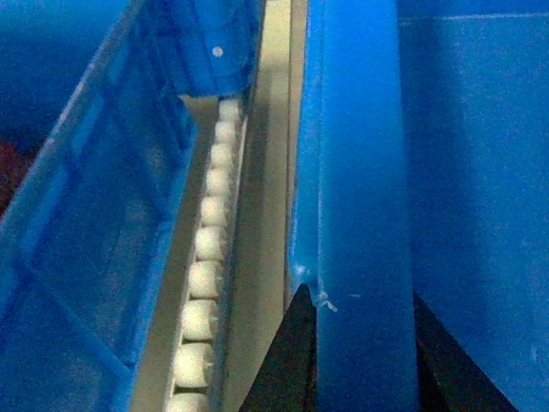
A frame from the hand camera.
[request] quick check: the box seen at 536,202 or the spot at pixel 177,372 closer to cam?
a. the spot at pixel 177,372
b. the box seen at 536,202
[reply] b
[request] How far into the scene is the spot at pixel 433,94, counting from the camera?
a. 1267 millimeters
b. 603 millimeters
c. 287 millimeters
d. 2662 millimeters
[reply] c
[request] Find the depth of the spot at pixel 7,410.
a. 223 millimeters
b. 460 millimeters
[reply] a
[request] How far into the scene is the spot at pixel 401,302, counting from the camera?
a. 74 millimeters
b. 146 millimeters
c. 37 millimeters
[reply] a
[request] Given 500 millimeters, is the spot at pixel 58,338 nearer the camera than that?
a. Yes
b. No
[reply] a
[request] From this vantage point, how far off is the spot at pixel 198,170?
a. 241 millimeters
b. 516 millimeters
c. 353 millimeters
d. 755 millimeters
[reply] b
